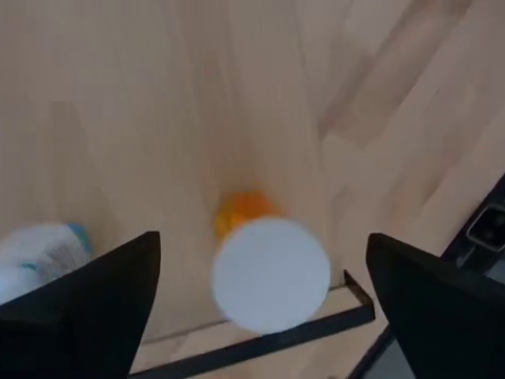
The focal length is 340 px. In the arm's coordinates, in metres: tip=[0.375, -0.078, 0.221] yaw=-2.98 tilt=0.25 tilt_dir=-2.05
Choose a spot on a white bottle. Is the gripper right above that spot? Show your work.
White bottle: pixel (6, 262)
Where the gripper would land: (261, 238)
Gap right in the picture ≈ -0.096 m
Gap up in the picture ≈ -0.011 m
Picture right, in the arm's axes = (cos(yaw), sin(yaw)) = (cos(-2.98), sin(-2.98)) = (-0.987, -0.161)
Picture up, in the arm's axes = (-sin(yaw), cos(yaw)) = (0.161, -0.987)
Move = gap right × picture right + gap up × picture up = -0.096 × (-0.987, -0.161) + (-0.011) × (0.161, -0.987) = (0.093, 0.026) m
Goal = tip + move = (0.375, -0.078) + (0.093, 0.026) = (0.468, -0.052) m
Length of the move = √(0.093² + 0.026²) = 0.097 m
Lined up (within 0.02 m)? 0.097 ≥ 0.02, so no
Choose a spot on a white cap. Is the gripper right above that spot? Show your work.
White cap: pixel (268, 271)
Where the gripper would land: (261, 238)
Gap right in the picture ≈ 0.003 m
Gap up in the picture ≈ -0.014 m
Picture right, in the arm's axes = (cos(yaw), sin(yaw)) = (cos(-2.98), sin(-2.98)) = (-0.987, -0.161)
Picture up, in the arm's axes = (-sin(yaw), cos(yaw)) = (0.161, -0.987)
Move = gap right × picture right + gap up × picture up = 0.003 × (-0.987, -0.161) + (-0.014) × (0.161, -0.987) = (-0.005, 0.013) m
Goal = tip + move = (0.375, -0.078) + (-0.005, 0.013) = (0.370, -0.065) m
Length of the move = √((-0.005)² + 0.013²) = 0.014 m
Lined up (within 0.02 m)? 0.014 < 0.02, so yes
